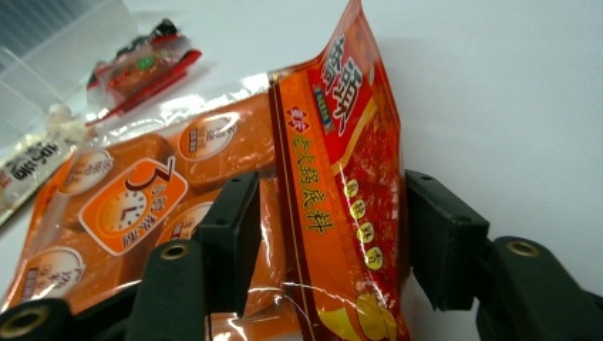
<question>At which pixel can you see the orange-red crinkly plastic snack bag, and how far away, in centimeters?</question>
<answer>x=342, y=176, 14.2 centimetres</answer>
